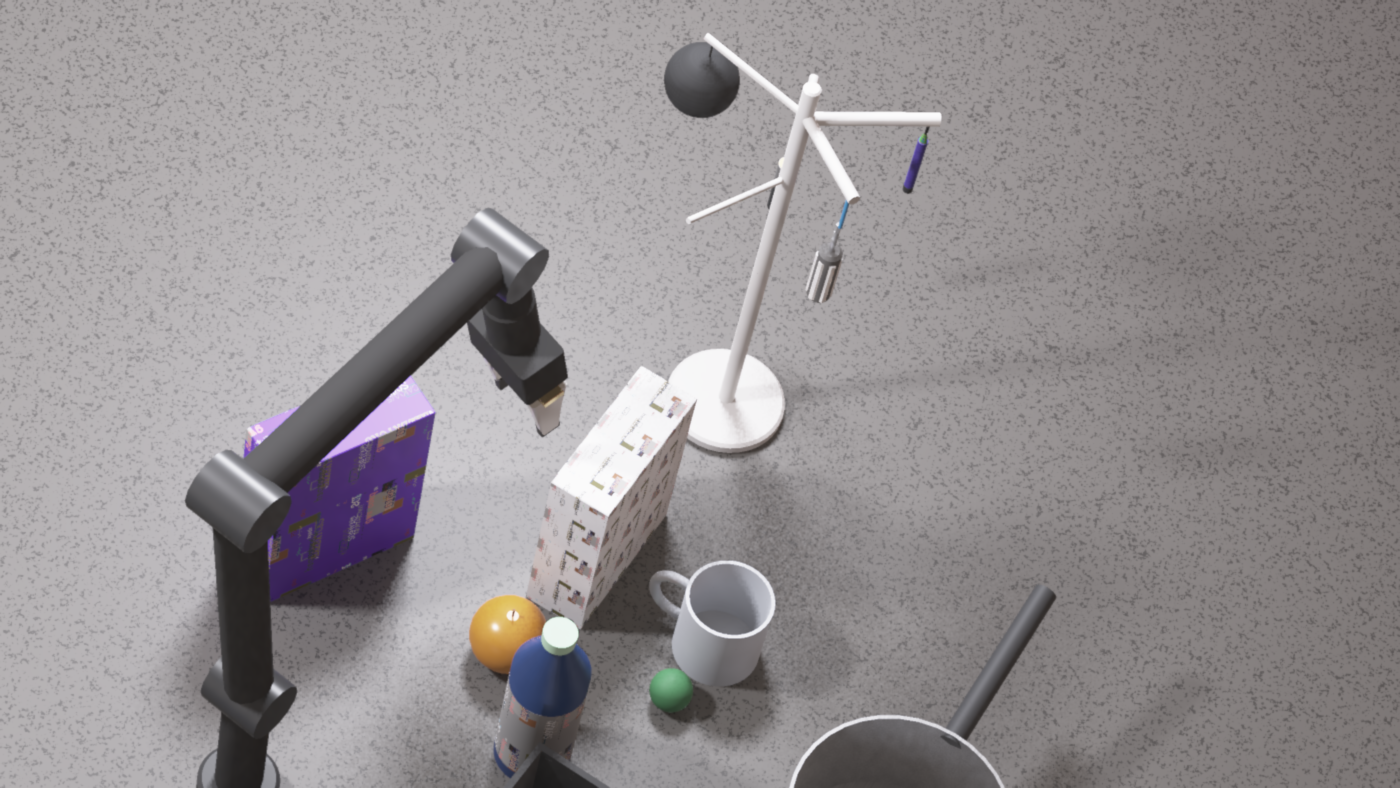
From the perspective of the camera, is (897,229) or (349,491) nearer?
(349,491)

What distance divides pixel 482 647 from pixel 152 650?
296 mm

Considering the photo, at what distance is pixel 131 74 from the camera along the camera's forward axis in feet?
12.940

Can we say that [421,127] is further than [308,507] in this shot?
Yes

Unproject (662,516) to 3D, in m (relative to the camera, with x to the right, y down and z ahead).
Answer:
(-0.035, 0.114, 3.736)

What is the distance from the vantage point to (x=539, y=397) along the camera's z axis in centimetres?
342.0

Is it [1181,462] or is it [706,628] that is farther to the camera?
[1181,462]

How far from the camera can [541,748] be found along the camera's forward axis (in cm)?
345.3

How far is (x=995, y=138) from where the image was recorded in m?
4.064

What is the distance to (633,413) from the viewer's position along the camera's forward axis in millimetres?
3569

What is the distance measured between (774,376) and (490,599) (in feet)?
1.317

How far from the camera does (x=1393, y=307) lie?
13.188 feet

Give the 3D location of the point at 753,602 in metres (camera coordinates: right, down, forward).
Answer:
(0.049, 0.191, 3.658)

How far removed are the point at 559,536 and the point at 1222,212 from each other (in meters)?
0.871

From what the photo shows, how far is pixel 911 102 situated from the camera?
4.074 metres

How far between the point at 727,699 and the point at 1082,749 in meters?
0.331

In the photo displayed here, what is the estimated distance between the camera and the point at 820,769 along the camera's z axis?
11.683 feet
